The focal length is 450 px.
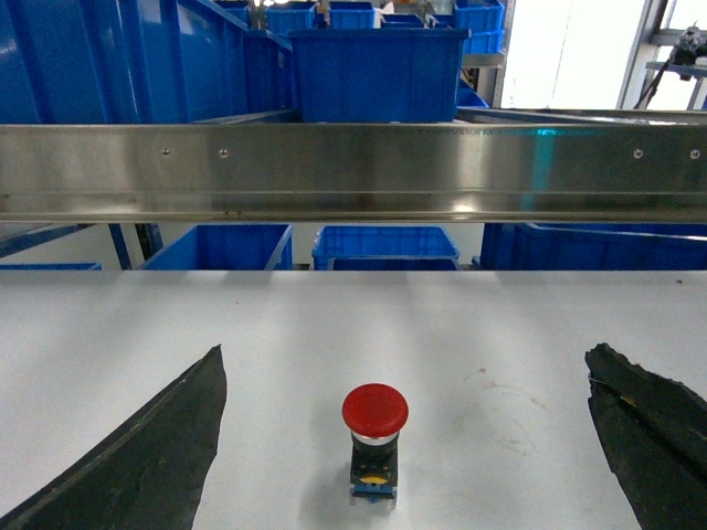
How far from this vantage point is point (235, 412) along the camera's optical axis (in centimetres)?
34.8

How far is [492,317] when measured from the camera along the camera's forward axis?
45.7 cm

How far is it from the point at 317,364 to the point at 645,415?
0.33m

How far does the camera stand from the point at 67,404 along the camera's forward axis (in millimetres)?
354

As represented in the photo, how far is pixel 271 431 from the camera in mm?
332

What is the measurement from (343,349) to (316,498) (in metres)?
0.15

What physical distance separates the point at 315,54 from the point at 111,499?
91.8 centimetres

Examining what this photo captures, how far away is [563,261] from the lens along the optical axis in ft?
2.68

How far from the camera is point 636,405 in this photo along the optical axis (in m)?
0.08

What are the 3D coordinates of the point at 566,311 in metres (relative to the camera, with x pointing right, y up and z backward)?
(0.213, -0.038, -0.468)

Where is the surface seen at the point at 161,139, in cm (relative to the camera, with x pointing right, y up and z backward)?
(-19.4, 13.2, -43.1)

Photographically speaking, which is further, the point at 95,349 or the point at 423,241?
the point at 423,241

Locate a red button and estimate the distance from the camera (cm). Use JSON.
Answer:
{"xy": [375, 410], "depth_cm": 25.8}

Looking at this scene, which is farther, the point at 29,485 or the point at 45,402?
the point at 45,402

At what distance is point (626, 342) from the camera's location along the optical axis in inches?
16.73

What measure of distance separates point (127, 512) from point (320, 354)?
13.44 inches

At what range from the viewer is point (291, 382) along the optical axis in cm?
37.6

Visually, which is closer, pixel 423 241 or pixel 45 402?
pixel 45 402
